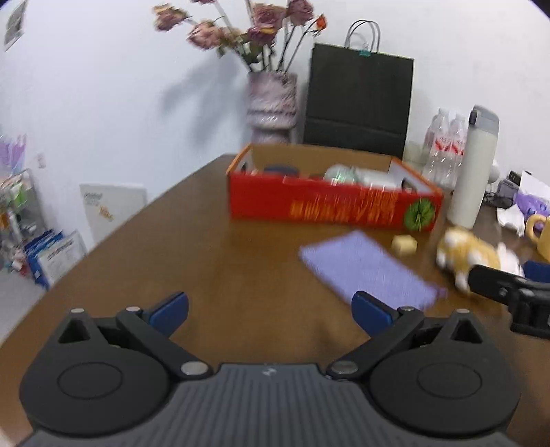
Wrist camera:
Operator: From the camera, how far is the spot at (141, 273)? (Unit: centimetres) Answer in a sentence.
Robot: Relative to the camera, the spot at (141, 273) sits at a depth of 25.4 centimetres.
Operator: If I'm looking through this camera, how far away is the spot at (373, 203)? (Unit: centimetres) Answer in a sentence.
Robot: From where the picture was taken, the spot at (373, 203) is about 33.8 centimetres away.
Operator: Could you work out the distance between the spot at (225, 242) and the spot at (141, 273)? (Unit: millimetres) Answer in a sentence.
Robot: The spot at (225, 242) and the spot at (141, 273) sit about 111 millimetres from each other.
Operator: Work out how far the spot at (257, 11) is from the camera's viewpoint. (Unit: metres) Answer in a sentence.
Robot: The range from the camera to the spot at (257, 11) is 0.384 metres.
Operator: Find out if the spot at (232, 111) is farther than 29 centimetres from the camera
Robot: yes
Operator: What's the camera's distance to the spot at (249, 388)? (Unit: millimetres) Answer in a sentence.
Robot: Relative to the camera, the spot at (249, 388) sits at a depth of 51 millimetres.
